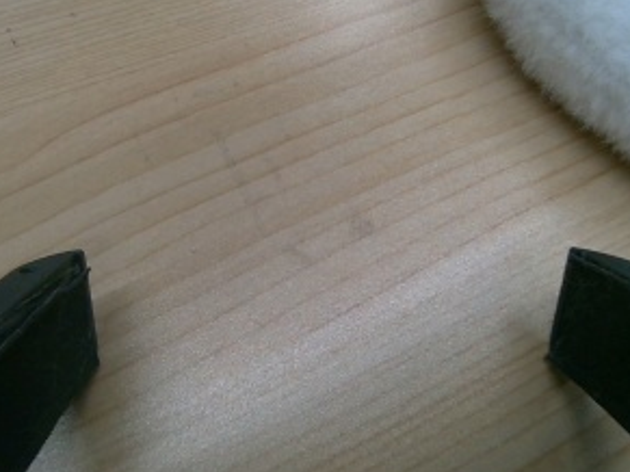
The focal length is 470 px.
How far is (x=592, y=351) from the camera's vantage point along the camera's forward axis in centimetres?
8.7

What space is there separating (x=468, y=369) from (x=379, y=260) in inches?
1.30

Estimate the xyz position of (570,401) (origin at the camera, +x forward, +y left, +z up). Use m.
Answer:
(0.113, -0.059, -0.038)

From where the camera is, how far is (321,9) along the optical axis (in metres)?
0.157

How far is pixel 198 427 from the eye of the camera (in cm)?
10.3

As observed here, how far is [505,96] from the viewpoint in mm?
149

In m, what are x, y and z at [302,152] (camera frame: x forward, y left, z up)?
(0.134, 0.004, 0.024)

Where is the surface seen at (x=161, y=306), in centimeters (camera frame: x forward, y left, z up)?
(11.3, 3.8, -1.7)

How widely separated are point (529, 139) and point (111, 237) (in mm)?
121

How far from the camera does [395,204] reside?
130mm

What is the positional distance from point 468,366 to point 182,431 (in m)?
0.068

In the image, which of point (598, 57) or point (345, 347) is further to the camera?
point (598, 57)

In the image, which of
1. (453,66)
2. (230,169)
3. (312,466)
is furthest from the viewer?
(453,66)

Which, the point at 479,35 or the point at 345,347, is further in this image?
the point at 479,35

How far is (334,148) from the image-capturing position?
136mm

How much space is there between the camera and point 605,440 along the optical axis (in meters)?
0.110

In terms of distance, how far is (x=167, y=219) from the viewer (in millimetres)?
122

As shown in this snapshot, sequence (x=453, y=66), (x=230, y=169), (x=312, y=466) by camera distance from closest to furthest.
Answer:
(x=312, y=466), (x=230, y=169), (x=453, y=66)

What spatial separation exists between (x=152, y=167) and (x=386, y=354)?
79mm

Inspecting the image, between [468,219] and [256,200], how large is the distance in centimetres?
5.7

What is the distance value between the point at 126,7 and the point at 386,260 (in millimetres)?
116

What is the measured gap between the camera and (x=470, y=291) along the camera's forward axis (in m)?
0.122
